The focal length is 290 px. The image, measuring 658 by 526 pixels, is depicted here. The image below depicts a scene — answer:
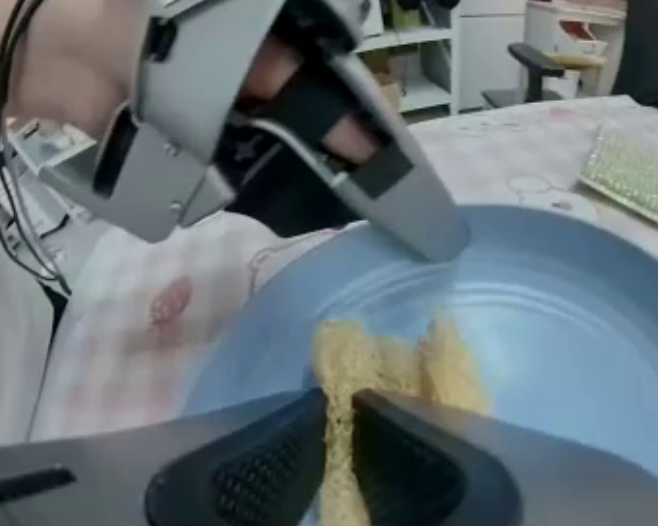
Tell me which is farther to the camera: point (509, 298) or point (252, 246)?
point (252, 246)

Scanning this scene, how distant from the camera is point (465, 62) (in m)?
1.49

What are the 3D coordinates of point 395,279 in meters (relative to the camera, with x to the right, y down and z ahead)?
(0.034, 0.009, 0.146)

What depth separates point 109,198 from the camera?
0.11 m

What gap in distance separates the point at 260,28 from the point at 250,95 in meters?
0.04

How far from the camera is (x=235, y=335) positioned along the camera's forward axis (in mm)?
126

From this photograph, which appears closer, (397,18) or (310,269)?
(310,269)

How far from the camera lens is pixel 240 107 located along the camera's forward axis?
0.11 metres

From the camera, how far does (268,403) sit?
7.4 cm

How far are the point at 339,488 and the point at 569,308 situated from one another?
13.4 centimetres

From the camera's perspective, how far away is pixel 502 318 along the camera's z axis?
13.5 cm

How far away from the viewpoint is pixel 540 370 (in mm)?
112

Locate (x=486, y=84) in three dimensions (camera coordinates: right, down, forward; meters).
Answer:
(1.053, -1.203, 1.591)

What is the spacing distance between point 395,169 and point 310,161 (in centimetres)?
3.3

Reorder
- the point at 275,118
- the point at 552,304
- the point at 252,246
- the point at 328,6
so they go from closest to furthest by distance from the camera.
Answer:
the point at 328,6 < the point at 275,118 < the point at 552,304 < the point at 252,246

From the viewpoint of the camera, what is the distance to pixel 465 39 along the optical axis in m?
1.37

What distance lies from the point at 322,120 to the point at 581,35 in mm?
2728
